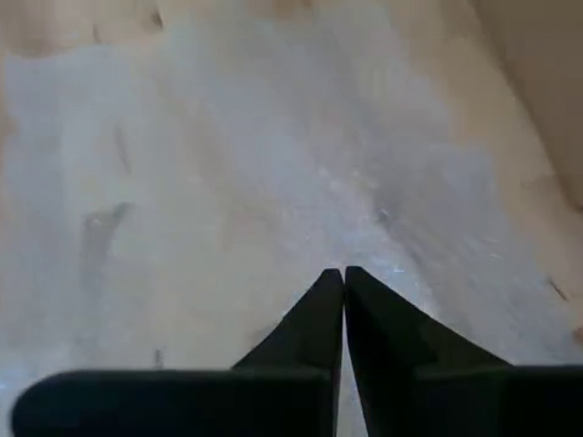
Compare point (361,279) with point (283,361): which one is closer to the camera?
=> Point (283,361).
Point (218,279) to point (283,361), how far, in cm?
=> 17.5 centimetres.
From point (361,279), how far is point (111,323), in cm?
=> 17.7 centimetres.
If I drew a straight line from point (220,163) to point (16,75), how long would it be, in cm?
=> 20.6 centimetres.
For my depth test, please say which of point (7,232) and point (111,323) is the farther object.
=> Point (7,232).
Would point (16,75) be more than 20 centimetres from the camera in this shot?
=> Yes.
